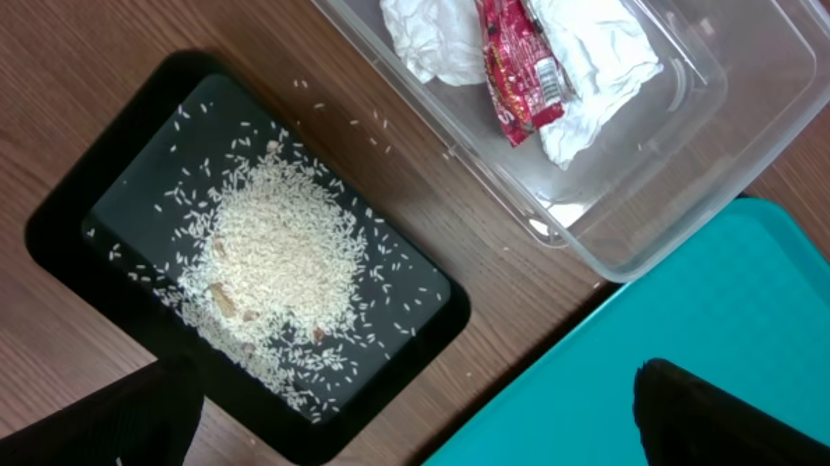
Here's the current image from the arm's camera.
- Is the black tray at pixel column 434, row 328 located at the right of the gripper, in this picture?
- Yep
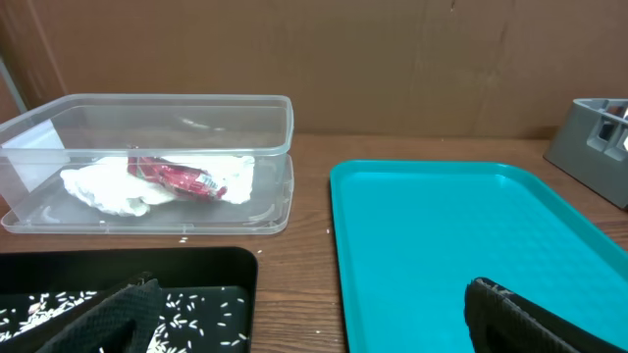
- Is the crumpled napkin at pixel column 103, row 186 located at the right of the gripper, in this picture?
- Nope
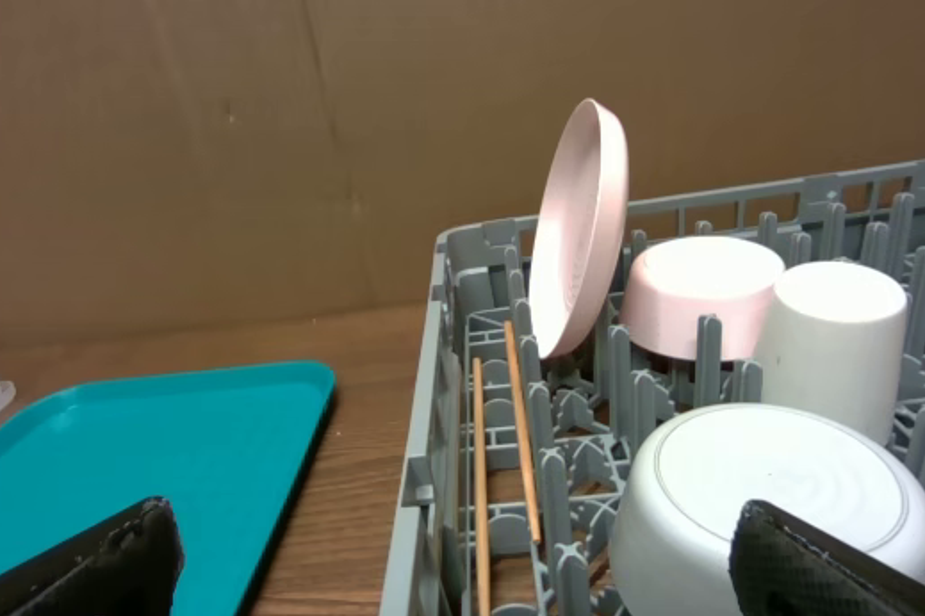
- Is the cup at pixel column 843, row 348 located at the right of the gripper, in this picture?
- Yep
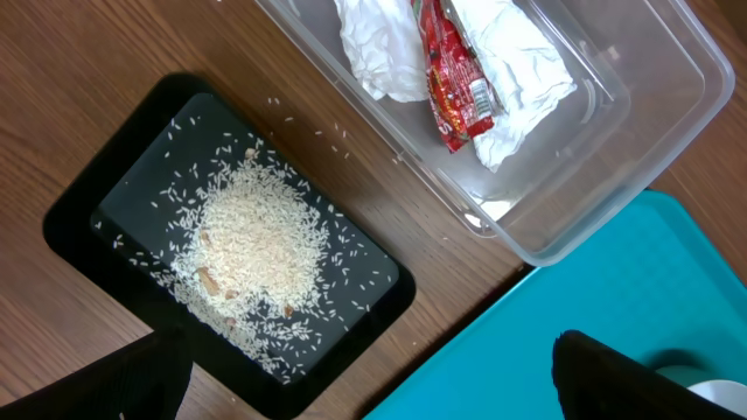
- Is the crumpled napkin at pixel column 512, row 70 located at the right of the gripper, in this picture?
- Yep
